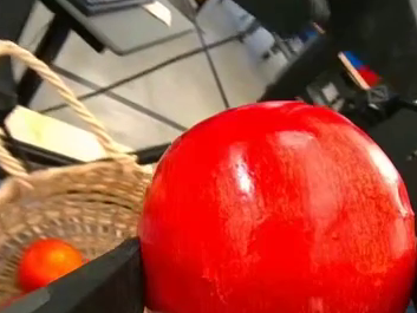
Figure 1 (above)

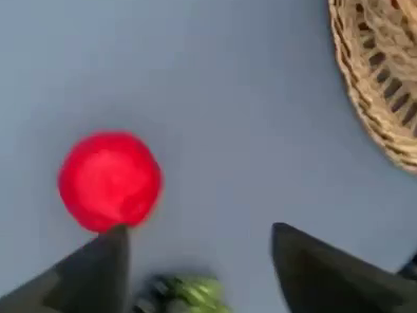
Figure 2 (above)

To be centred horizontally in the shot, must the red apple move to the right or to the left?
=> Right.
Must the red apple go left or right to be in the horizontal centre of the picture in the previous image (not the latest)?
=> Left.
